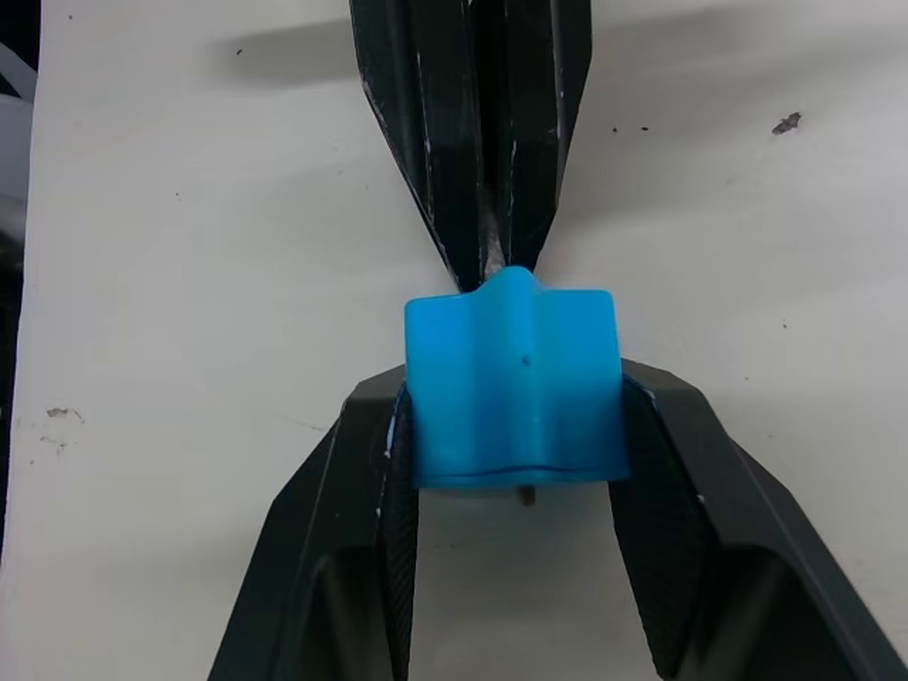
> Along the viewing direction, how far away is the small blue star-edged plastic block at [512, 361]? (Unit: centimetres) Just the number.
7.7
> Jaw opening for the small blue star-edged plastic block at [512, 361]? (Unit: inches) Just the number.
1.2
